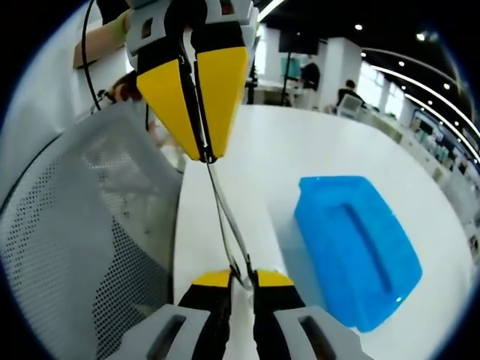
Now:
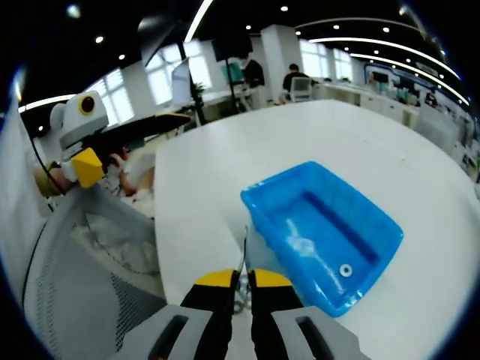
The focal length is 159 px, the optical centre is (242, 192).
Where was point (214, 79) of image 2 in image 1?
[269, 67]
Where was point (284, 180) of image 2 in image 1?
[337, 183]
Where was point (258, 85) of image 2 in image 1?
[310, 89]
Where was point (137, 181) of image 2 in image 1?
[164, 138]
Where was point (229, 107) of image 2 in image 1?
[276, 99]
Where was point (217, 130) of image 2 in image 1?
[265, 114]
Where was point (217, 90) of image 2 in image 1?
[268, 79]
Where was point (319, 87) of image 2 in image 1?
[366, 112]
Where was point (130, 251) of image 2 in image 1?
[146, 199]
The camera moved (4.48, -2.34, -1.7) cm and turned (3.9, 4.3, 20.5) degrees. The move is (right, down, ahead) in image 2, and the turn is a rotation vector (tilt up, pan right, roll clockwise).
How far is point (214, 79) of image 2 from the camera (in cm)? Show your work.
Same point in image 1: (269, 67)
Lens distortion: too large to triangulate
Depth by eye ≈ 328.0 cm
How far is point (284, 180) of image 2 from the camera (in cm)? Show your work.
Same point in image 1: (337, 183)
Lens distortion: too large to triangulate
Depth by eye ≈ 20.9 cm
